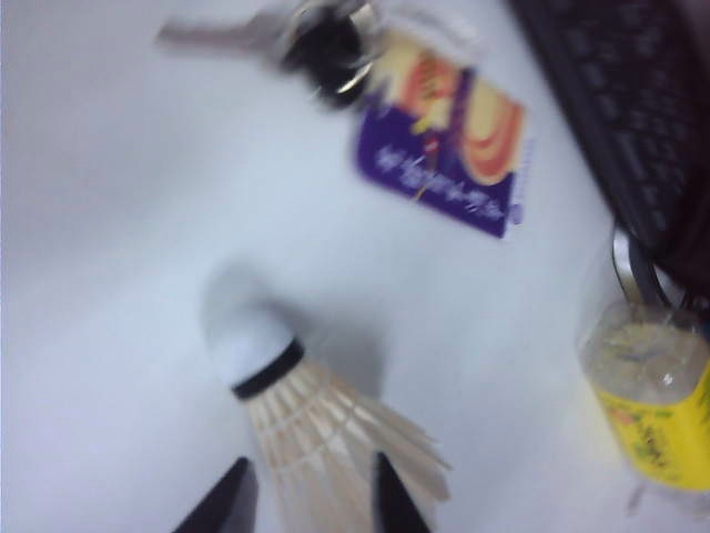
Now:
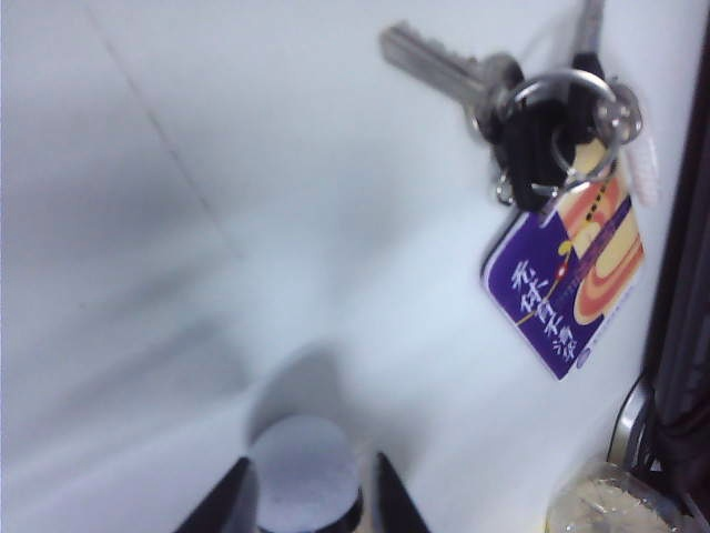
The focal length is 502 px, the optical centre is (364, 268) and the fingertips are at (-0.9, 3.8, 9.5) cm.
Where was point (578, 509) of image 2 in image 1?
[608, 353]
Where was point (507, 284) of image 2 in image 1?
[378, 171]
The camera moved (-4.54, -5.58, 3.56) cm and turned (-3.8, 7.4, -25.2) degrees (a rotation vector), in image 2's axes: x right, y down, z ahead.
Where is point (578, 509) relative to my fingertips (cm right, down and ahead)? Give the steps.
Match in image 1: (608, 353)
Lens distortion: small
Without the rotation = (608, 353) rotated by (3.8, -7.4, 25.2) degrees = (483, 393)
Shift in y = 393 - 509 = -116 px
Pixels from centre = 393 - 268 = 125 px
Depth = (focal length * move down - pixels from centre * move ahead) / shift = (502 * (-5.58) - 125 * 3.56) / (-116) = (-2801.16 - 445) / (-116) = -3246.16 / (-116) = 28.0 cm
Right of the camera = (x - centre x) * depth / focal length = (578 - 364) * 28.0 / 502 = 11.9 cm
Down from the camera = (y - centre y) * depth / focal length = (509 - 268) * 28.0 / 502 = 13.4 cm
From the fingertips = (right, down, depth) - fingertips = (11.9, 13.4, 28.0) - (-0.9, 3.8, 9.5) = (12.8, 9.6, 18.5) cm
Is that point where the fingertips would close? no
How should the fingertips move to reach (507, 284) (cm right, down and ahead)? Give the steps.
Match in image 1: (378, 171)
Lens distortion: small
Without the rotation = (378, 171) rotated by (3.8, -7.4, 25.2) degrees = (363, 138)
Shift in y = 138 - 284 = -146 px
Pixels from centre = 138 - 268 = -130 px
Depth = (focal length * move down - pixels from centre * move ahead) / shift = (502 * (-5.58) - (-130) * 3.56) / (-146) = (-2801.16 - (-462.8)) / (-146) = -2338.36 / (-146) = 16.0 cm
Right of the camera = (x - centre x) * depth / focal length = (507 - 364) * 16.0 / 502 = 4.6 cm
Down from the camera = (y - centre y) * depth / focal length = (284 - 268) * 16.0 / 502 = 0.5 cm
From the fingertips = (right, down, depth) - fingertips = (4.6, 0.5, 16.0) - (-0.9, 3.8, 9.5) = (5.5, -3.3, 6.5) cm
Is that point where the fingertips would close? no
